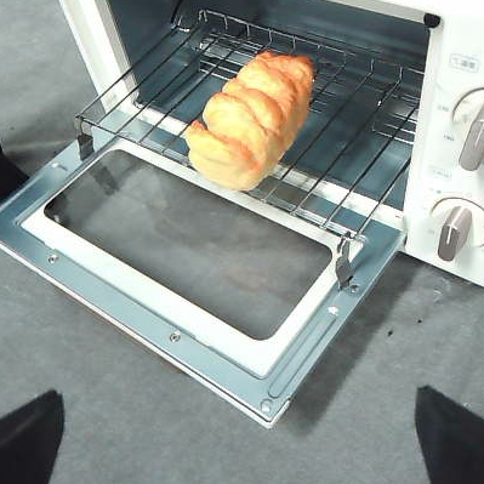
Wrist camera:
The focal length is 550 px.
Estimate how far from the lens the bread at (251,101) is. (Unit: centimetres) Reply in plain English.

Looking through the camera, the bread at (251,101) is about 34.9 cm away.

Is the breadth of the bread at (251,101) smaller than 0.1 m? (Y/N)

Y

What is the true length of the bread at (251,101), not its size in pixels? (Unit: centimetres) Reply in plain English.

Along its longest axis, the bread at (251,101) measures 10.6 cm.

